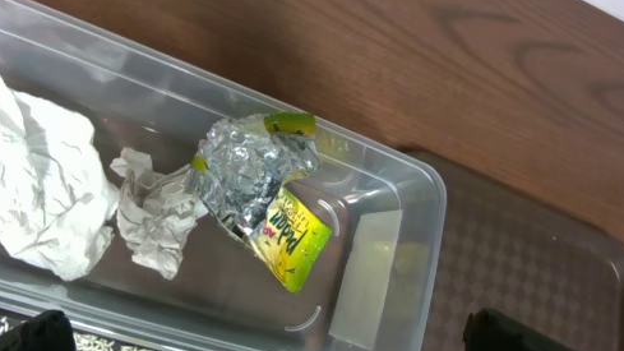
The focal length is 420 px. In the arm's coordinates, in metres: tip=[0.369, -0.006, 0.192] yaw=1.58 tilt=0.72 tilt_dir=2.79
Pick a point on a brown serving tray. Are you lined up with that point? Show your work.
Brown serving tray: at (532, 266)
Going straight down, the gripper lands at: (176, 292)
Error right in the picture ≈ 0.312 m
Error up in the picture ≈ 0.022 m
Picture right, in the arm's axes = (cos(yaw), sin(yaw)) = (cos(1.58), sin(1.58)) = (-0.009, 1.000)
Picture up, in the arm's axes = (-sin(yaw), cos(yaw)) = (-1.000, -0.009)
Move = error right * picture right + error up * picture up = 0.312 * (-0.009, 1.000) + 0.022 * (-1.000, -0.009) = (-0.025, 0.312) m
New position = tip + move = (0.369, -0.006) + (-0.025, 0.312) = (0.344, 0.306) m
Distance to move = sqrt((-0.025)^2 + 0.312^2) = 0.313 m
Lined up (within 0.02 m)? 0.313 >= 0.02, so no
